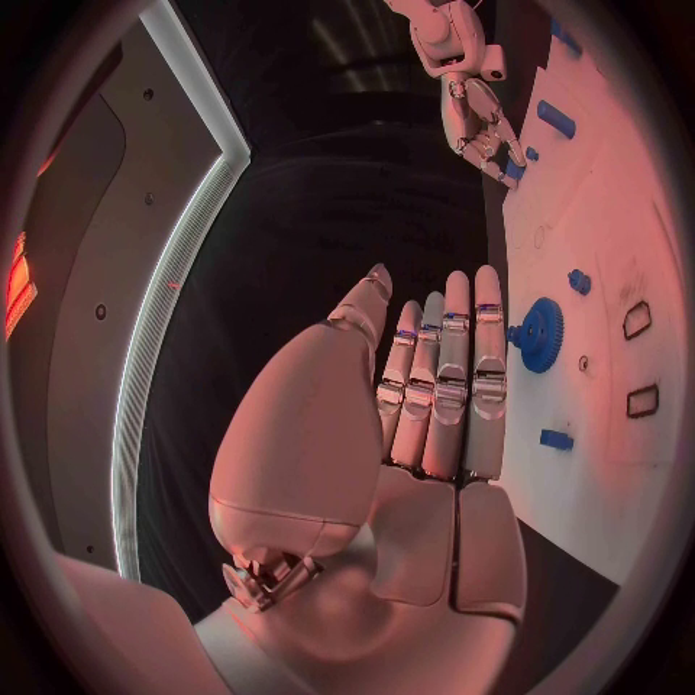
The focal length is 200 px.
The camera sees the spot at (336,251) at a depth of 67 cm.
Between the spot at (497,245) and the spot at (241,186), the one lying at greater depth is the spot at (241,186).
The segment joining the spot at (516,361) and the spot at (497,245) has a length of 21 cm.
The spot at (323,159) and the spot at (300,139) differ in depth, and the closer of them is the spot at (323,159).
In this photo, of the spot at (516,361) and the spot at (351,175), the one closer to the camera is the spot at (516,361).
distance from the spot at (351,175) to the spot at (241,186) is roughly 90 cm
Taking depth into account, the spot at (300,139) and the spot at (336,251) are 104 cm apart.
